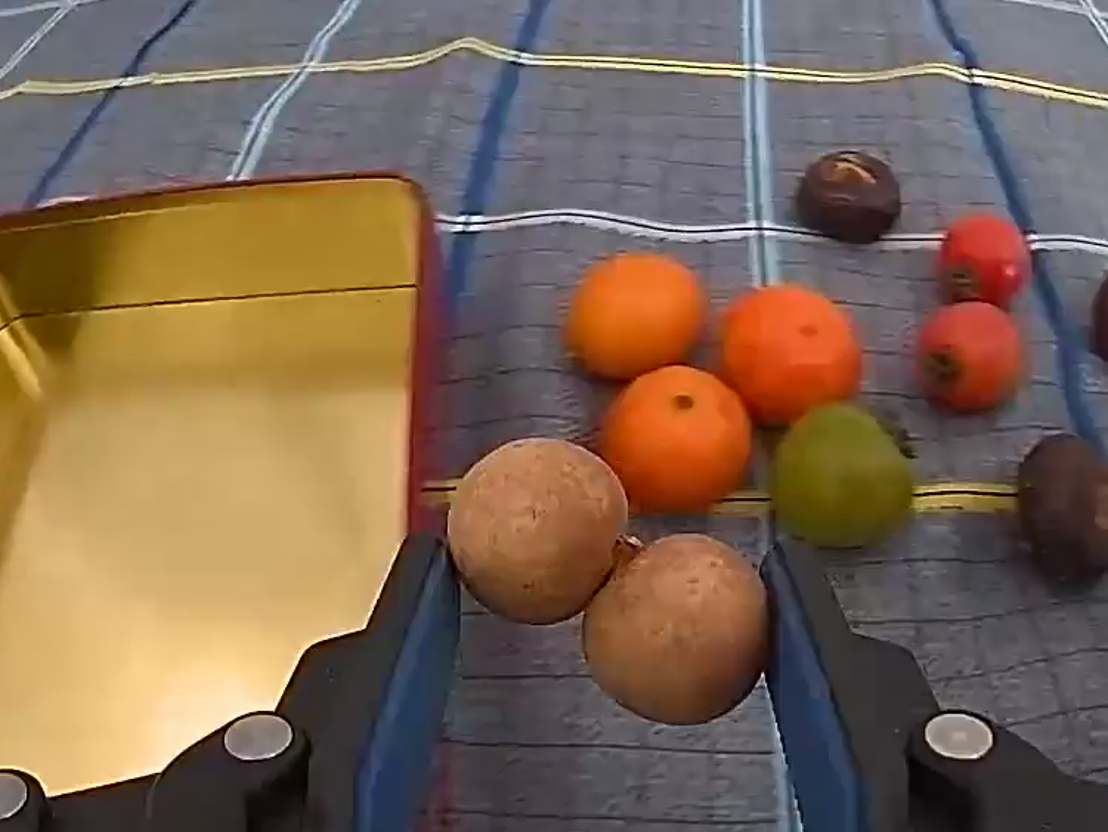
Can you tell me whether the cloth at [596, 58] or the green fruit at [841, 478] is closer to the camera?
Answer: the green fruit
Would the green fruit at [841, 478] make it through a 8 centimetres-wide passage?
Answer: yes
